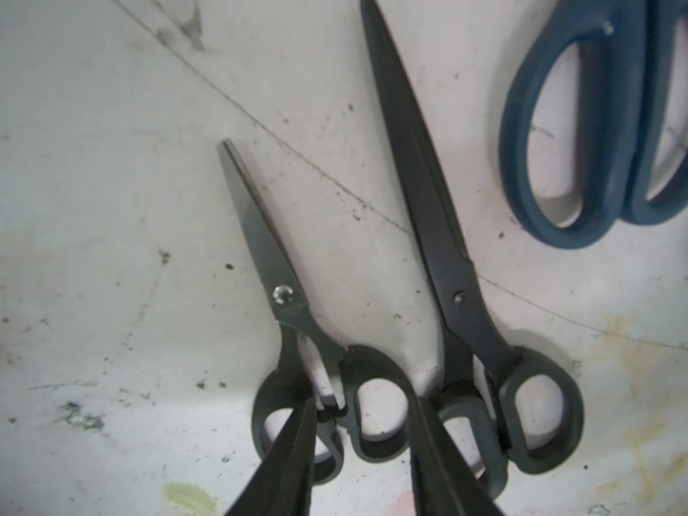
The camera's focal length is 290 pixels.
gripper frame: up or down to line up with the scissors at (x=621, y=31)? up
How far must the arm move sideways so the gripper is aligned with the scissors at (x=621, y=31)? right: 5.9 cm
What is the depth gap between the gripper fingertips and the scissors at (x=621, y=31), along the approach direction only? approximately 1.8 cm
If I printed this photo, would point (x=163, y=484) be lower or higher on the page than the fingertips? lower
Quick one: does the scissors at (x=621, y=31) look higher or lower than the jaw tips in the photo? higher
